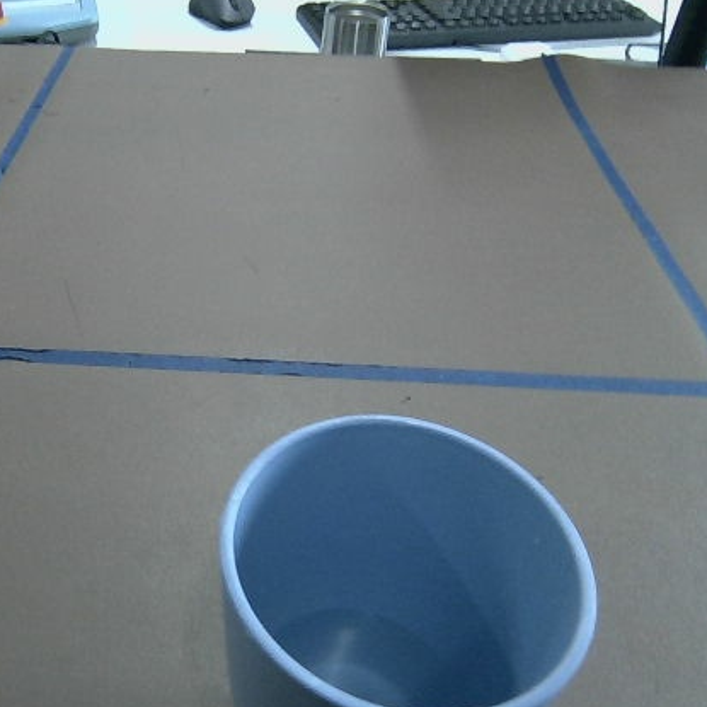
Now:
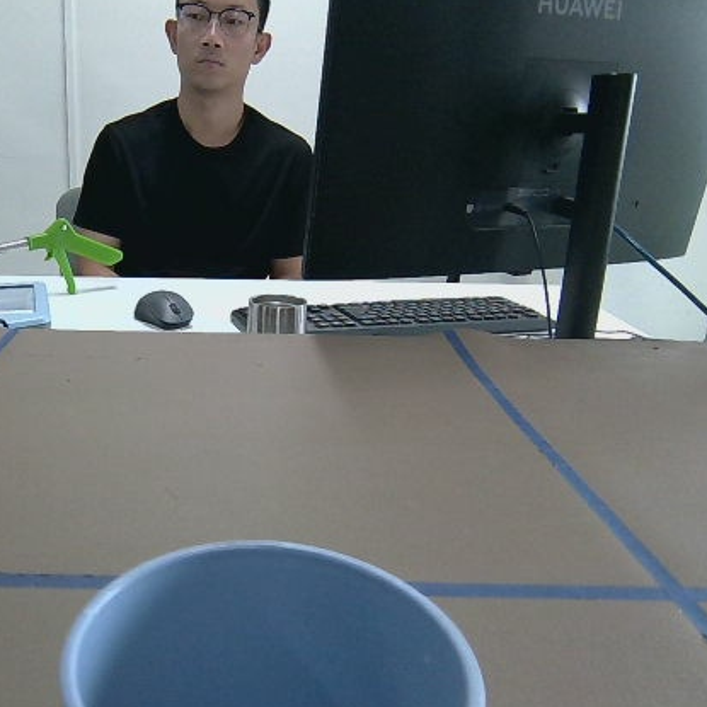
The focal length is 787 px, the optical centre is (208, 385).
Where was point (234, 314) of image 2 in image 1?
[300, 10]
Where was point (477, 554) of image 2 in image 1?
[556, 342]
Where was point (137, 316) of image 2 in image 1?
[191, 10]
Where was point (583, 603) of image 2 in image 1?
[654, 399]
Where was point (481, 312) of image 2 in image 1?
[580, 11]
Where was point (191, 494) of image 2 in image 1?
[271, 266]
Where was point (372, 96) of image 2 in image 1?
out of view
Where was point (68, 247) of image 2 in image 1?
out of view
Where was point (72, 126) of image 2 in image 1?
out of view
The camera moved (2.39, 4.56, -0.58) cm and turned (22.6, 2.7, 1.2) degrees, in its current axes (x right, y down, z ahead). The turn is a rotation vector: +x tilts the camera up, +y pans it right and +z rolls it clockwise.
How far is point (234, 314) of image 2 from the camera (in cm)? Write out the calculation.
In image 1: (300, 10)
Lens distortion: small
Corrected for the turn = (300, 10) rotated by (-22.6, -2.7, -1.2) degrees = (251, 345)
Parallax in y = 345 - 314 = 31 px
Pixels from centre = 345 - 385 = -40 px
Depth = (focal length × move down - pixels from centre × move ahead) / parallax = (787 × 4.56 - (-40) × (-0.58)) / 31 = (3588.72 - 23.2) / 31 = 3565.52 / 31 = 115.0 cm
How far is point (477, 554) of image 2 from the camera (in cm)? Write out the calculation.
In image 1: (556, 342)
Lens distortion: small
Corrected for the turn = (556, 342) rotated by (-22.6, -2.7, -1.2) degrees = (533, 653)
Parallax in y = 653 - 554 = 99 px
Pixels from centre = 653 - 385 = 268 px
Depth = (focal length × move down - pixels from centre × move ahead) / parallax = (787 × 4.56 - 268 × (-0.58)) / 99 = (3588.72 - (-155.44)) / 99 = 3744.16 / 99 = 37.8 cm
